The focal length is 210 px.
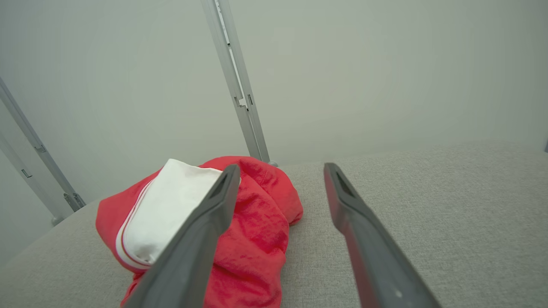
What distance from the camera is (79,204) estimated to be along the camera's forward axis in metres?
1.066

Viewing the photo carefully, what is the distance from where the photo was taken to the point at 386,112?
677 millimetres

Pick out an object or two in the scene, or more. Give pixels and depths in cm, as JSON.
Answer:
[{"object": "garment", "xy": [257, 230], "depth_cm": 22.5}]

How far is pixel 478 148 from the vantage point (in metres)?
0.387

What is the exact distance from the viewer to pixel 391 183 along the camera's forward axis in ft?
1.110

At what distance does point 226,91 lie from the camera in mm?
732

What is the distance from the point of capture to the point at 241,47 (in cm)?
66.3

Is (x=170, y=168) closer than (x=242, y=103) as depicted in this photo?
Yes

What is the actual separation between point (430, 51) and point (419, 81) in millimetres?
84

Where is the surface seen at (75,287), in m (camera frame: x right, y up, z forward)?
(-0.287, -0.194, 0.287)

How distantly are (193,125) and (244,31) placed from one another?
384 mm

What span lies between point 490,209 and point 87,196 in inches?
58.04

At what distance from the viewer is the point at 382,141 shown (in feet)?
2.352

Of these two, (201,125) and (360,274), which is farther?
(201,125)

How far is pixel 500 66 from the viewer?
1.869 feet

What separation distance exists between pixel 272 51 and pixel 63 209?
130.5 cm

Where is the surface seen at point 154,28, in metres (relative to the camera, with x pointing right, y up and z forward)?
(-0.390, 0.406, 0.675)

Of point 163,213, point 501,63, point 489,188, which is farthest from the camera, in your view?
point 501,63
